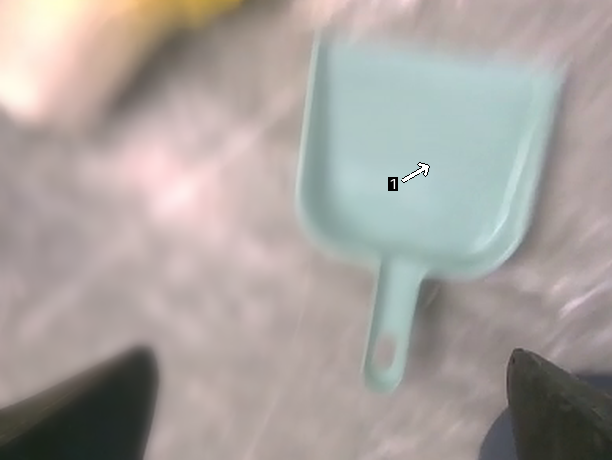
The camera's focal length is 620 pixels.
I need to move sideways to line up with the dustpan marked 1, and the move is 5.0 cm right.
